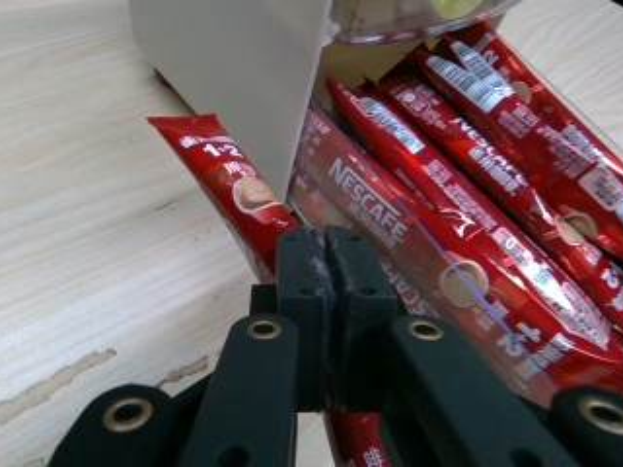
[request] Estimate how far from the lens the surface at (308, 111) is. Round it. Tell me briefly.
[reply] 0.17 m or so.
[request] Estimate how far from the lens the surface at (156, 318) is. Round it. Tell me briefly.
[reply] 0.18 m or so.
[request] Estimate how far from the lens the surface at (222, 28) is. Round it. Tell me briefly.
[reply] 0.17 m or so.
